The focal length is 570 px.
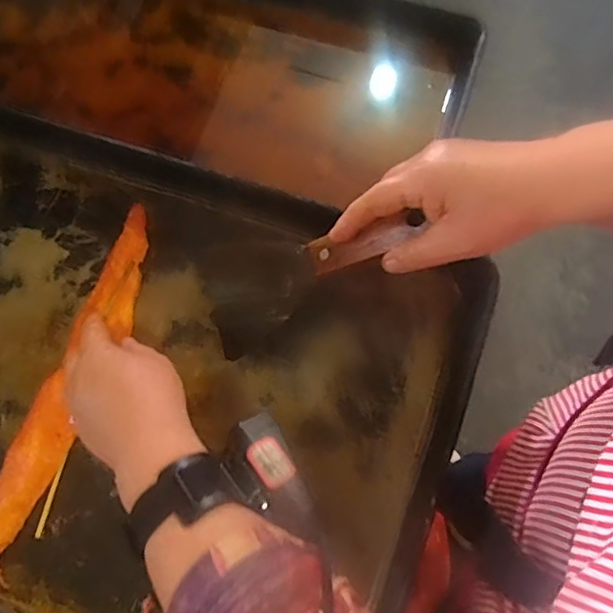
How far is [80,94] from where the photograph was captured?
24.41 inches

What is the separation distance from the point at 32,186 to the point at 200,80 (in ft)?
0.72

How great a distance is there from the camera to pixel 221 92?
2.018 feet

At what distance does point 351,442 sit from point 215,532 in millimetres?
196

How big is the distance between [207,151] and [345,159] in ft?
0.48

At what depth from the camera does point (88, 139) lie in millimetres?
484

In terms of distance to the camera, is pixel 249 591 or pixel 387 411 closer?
pixel 249 591

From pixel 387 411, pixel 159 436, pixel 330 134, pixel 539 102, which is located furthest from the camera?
pixel 539 102

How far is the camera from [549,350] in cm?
141.1

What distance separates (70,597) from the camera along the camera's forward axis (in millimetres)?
462

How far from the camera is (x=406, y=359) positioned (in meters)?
0.49

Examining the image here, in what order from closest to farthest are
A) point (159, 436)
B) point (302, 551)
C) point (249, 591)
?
point (249, 591), point (302, 551), point (159, 436)

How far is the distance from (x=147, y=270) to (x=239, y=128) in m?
0.20

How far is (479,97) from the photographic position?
1509 millimetres

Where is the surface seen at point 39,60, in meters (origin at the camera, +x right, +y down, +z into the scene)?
(-0.308, -0.284, 0.634)

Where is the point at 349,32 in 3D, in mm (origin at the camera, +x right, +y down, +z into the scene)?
(49, -316, 658)

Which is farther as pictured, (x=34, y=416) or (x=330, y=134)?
(x=330, y=134)

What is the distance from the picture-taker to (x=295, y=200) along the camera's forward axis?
45.7 cm

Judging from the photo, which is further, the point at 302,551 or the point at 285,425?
the point at 285,425

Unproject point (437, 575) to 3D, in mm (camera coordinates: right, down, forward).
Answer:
(196, 404, 887)

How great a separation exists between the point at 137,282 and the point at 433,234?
0.27 metres

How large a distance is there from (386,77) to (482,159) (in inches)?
13.55

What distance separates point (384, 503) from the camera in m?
0.46
